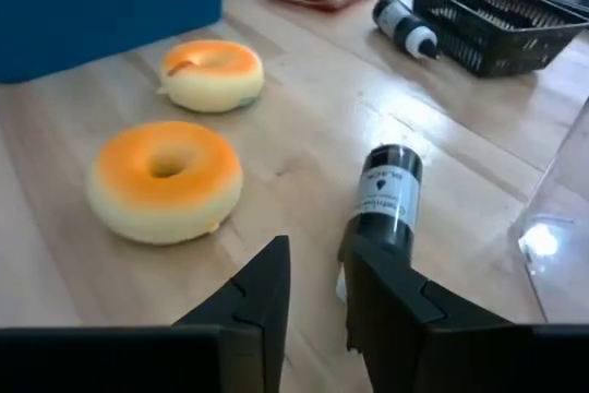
**Question:** In a top-bottom mirrored copy of this photo, which side shows the orange donut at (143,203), left or right?
**Answer:** Left

**Question:** If air were blown at the orange donut from the outside inward toward the photo's middle, which way would the orange donut be pushed, right or left?
**Answer:** Right

